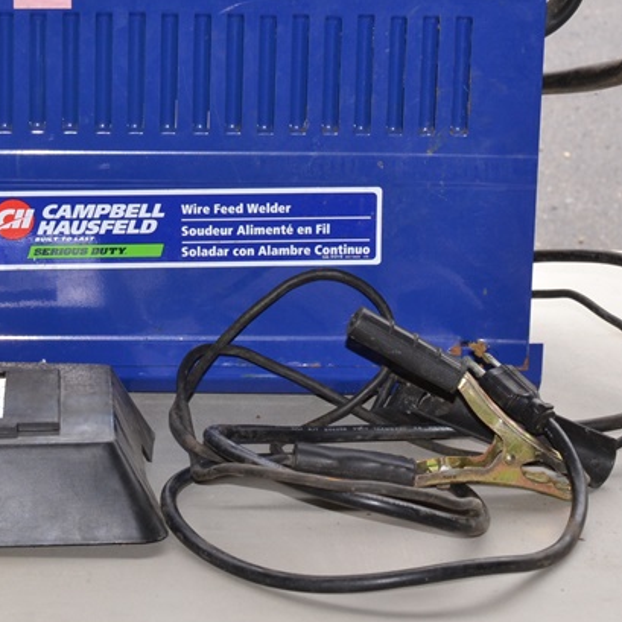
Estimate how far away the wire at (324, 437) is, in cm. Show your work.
Edge pixels: (161, 488), (589, 488)
Physical size ≈ 25.7 cm
Size in pixels = 589 − 161 = 428 px
Focal length ≈ 2530 px
Depth = focal length × physical size / size in pixels = 2530 × 25.7 / 428 = 151.9 cm
